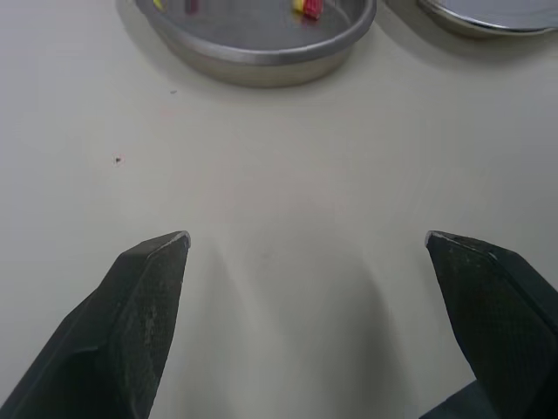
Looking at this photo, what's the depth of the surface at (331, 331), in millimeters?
It's roughly 120 millimeters from the lens.
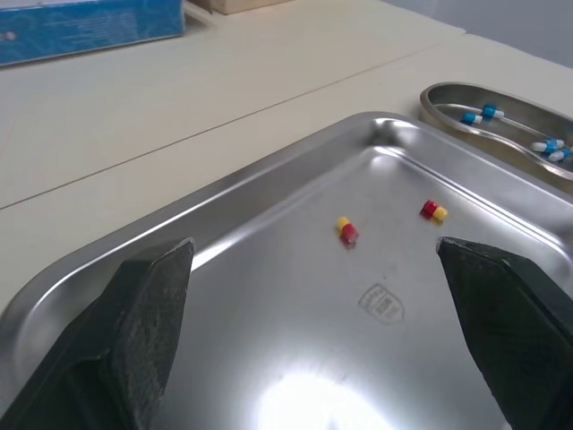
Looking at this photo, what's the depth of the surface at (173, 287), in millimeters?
It's roughly 84 millimeters from the lens.
